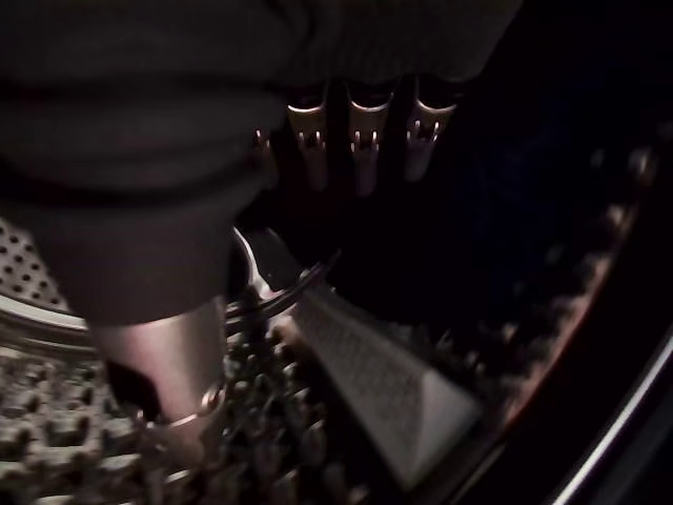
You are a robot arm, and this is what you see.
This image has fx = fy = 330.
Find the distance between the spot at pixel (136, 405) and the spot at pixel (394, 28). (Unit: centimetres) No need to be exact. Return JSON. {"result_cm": 10}
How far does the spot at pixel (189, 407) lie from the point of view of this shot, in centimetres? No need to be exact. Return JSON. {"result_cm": 8}
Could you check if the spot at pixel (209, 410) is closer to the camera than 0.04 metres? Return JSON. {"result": false}
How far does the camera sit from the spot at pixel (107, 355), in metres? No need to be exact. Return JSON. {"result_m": 0.07}
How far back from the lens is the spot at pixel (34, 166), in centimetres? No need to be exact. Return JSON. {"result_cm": 5}
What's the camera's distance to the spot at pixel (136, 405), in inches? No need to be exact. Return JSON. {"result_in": 3}
